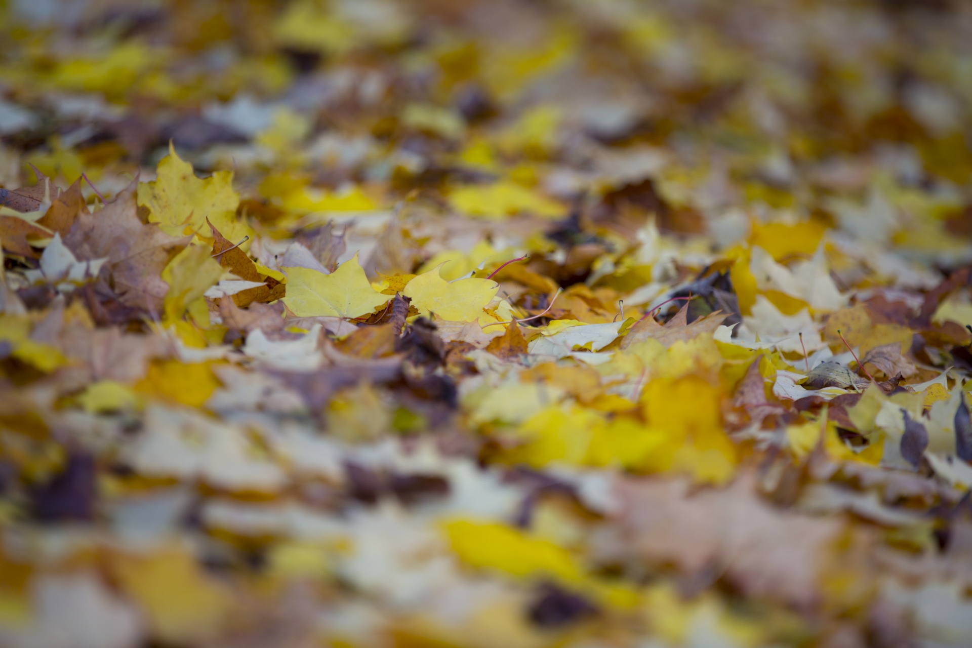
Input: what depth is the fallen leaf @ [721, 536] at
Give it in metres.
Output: 0.47 metres
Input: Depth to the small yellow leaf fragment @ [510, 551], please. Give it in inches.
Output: 18 inches
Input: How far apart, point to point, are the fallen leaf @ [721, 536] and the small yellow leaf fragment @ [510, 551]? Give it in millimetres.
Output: 119 millimetres
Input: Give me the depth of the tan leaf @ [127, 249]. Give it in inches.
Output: 24 inches
